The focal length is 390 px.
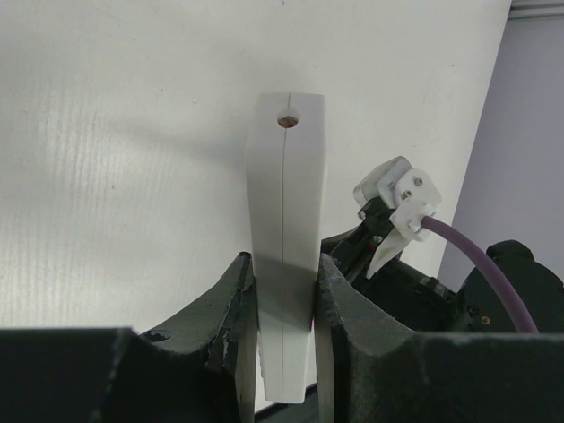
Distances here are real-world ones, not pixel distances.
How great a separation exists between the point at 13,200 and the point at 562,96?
89.8cm

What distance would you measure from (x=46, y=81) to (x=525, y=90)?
0.862 meters

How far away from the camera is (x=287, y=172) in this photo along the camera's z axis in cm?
9.0

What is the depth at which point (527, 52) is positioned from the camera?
29.98 inches

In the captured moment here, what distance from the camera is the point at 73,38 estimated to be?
0.215 meters

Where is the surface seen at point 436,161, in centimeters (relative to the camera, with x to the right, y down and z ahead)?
(27.2, -8.7, 65.7)

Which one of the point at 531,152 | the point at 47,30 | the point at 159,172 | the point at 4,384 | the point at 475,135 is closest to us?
the point at 4,384

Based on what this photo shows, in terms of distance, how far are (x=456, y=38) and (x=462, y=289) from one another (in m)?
0.517

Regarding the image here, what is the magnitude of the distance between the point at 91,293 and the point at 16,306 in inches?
1.71

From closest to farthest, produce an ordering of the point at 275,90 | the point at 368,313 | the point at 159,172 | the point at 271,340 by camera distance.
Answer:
the point at 368,313, the point at 271,340, the point at 159,172, the point at 275,90

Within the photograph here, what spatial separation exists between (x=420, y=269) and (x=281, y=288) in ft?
2.191

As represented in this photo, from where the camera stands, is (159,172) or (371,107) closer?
(159,172)

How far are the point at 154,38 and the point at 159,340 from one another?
0.774 feet

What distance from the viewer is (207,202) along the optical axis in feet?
1.033

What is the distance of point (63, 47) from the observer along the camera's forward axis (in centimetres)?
21.2

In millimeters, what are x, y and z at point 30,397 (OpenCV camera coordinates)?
(-18, 14, 28)

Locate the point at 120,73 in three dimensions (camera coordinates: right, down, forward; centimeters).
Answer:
(-10.1, -8.6, 23.8)

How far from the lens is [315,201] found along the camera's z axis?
3.74 inches

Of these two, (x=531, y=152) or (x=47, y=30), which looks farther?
(x=531, y=152)

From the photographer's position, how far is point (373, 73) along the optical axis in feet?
1.460

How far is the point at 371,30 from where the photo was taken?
16.47 inches

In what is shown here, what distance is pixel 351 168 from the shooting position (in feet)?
1.522

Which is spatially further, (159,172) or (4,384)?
(159,172)
